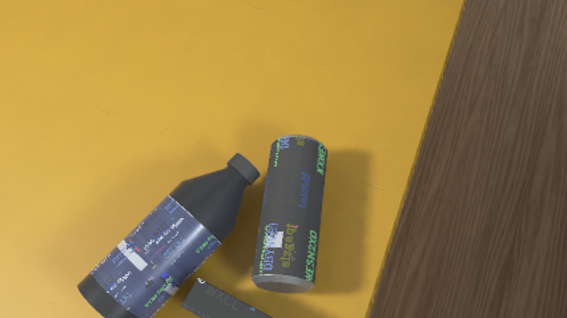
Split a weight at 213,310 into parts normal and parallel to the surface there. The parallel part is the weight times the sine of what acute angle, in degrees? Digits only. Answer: 0
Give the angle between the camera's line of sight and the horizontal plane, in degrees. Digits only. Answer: 62
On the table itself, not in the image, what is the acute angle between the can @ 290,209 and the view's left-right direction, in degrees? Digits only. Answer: 83
